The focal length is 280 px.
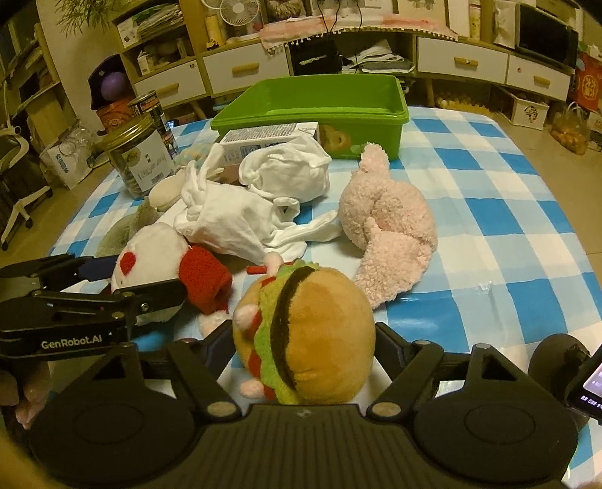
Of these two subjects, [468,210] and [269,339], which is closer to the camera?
[269,339]

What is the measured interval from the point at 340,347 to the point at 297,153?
181 mm

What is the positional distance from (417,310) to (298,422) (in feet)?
0.528

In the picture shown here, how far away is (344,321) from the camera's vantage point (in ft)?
0.332

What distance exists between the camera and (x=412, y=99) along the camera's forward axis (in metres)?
1.116

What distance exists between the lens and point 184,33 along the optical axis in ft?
2.972

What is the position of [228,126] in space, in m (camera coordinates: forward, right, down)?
(0.314, -0.094, -0.169)

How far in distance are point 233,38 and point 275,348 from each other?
1.443 m

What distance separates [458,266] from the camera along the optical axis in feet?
0.683

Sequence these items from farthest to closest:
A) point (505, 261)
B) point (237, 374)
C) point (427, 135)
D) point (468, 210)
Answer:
1. point (427, 135)
2. point (468, 210)
3. point (505, 261)
4. point (237, 374)

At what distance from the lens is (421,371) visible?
0.239 ft

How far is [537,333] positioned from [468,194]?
0.167 m

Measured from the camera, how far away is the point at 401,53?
954 millimetres

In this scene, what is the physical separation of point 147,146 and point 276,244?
0.818ft

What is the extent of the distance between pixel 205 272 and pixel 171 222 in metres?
0.103

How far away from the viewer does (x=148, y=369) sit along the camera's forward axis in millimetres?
79

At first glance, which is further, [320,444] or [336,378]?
[336,378]

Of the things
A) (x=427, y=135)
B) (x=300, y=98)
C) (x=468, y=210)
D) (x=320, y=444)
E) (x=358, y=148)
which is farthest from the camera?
(x=300, y=98)

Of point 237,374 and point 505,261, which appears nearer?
point 237,374

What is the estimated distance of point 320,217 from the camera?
233 millimetres

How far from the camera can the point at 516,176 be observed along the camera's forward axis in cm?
27.5

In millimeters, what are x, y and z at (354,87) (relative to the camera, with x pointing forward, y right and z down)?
(411, 89, -301)

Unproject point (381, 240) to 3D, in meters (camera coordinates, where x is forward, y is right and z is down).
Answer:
(0.189, 0.054, -0.015)
